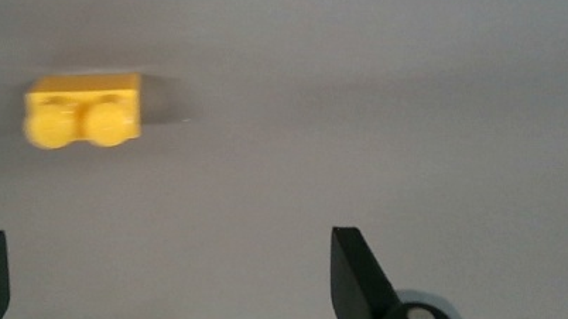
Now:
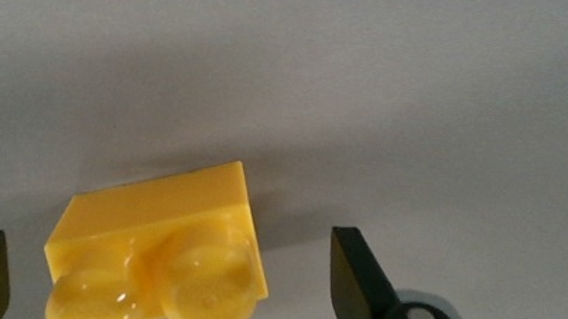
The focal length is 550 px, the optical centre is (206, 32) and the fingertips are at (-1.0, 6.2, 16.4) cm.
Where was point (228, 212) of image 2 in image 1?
[125, 92]
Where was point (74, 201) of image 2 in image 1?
[44, 78]
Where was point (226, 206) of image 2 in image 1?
[125, 90]
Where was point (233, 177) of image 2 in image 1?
[133, 78]
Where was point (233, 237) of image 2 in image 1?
[126, 104]
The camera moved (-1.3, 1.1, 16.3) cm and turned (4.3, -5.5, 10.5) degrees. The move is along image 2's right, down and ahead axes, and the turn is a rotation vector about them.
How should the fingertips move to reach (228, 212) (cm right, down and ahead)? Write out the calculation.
Match in image 1: (125, 92)
Lens distortion: small
Without the rotation = (125, 92) rotated by (-4.3, 5.5, -10.5) degrees = (194, 142)
Parallax in y = 142 - 212 = -70 px
Pixels from centre = 142 - 32 = 110 px
Depth = (focal length · move down - pixels from centre · move ahead) / parallax = (550 · 1.1 - 110 · 16.3) / (-70) = (605 - 1793) / (-70) = -1188 / (-70) = 17.0 cm
Right of the camera = (x - centre x) · depth / focal length = (228 - 206) · 17.0 / 550 = 0.7 cm
Down from the camera = (y - centre y) · depth / focal length = (212 - 32) · 17.0 / 550 = 5.6 cm
Offset = (right, down, depth) - fingertips = (0.7, 5.6, 17.0) - (-1.0, 6.2, 16.4) = (1.7, -0.6, 0.6) cm
Would the fingertips close on that exact spot? maybe
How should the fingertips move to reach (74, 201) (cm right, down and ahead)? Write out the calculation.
Match in image 1: (44, 78)
Lens distortion: small
Without the rotation = (44, 78) rotated by (-4.3, 5.5, -10.5) degrees = (113, 142)
Parallax in y = 142 - 201 = -59 px
Pixels from centre = 142 - 32 = 110 px
Depth = (focal length · move down - pixels from centre · move ahead) / parallax = (550 · 1.1 - 110 · 16.3) / (-59) = (605 - 1793) / (-59) = -1188 / (-59) = 20.1 cm
Right of the camera = (x - centre x) · depth / focal length = (74 - 206) · 20.1 / 550 = -4.8 cm
Down from the camera = (y - centre y) · depth / focal length = (201 - 32) · 20.1 / 550 = 6.2 cm
Offset = (right, down, depth) - fingertips = (-4.8, 6.2, 20.1) - (-1.0, 6.2, 16.4) = (-3.8, 0.0, 3.7) cm
Would the fingertips close on that exact spot? no
